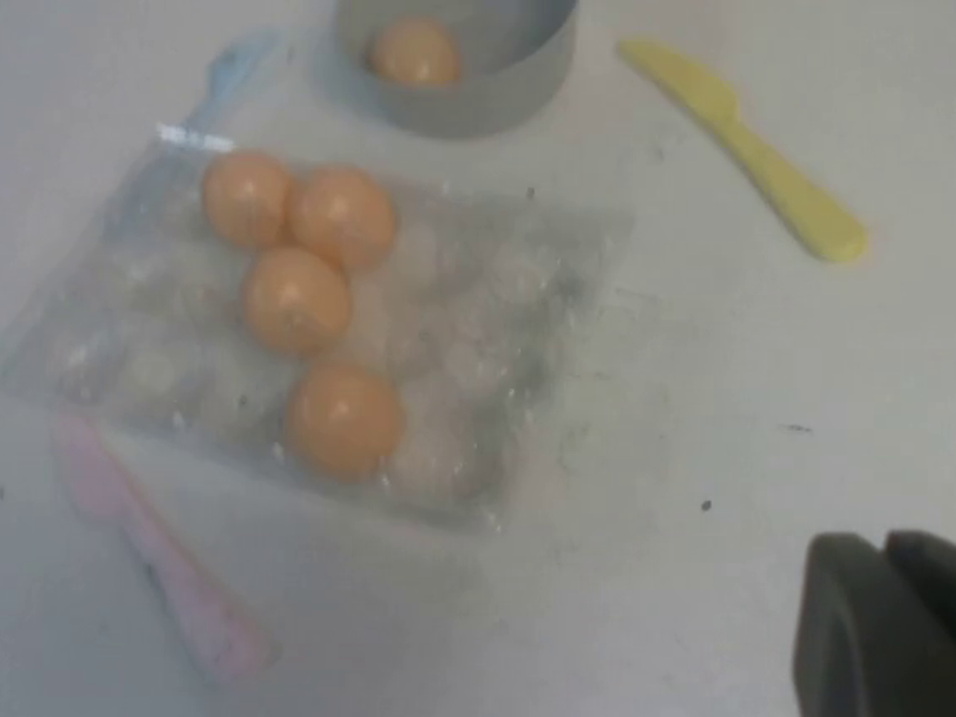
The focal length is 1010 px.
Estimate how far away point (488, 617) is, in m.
0.375
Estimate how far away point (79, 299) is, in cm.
50.2
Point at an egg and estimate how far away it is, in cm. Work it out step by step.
Position in the image: (295, 297)
Edges: (249, 273), (340, 334)
Size in pixels = √((340 - 249)² + (334 - 273)²) = 110 px
True size ≈ 4.5 cm
Depth = focal length · true size / size in pixels = 1010 · 4.5 / 110 = 41.3 cm
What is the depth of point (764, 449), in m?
0.388
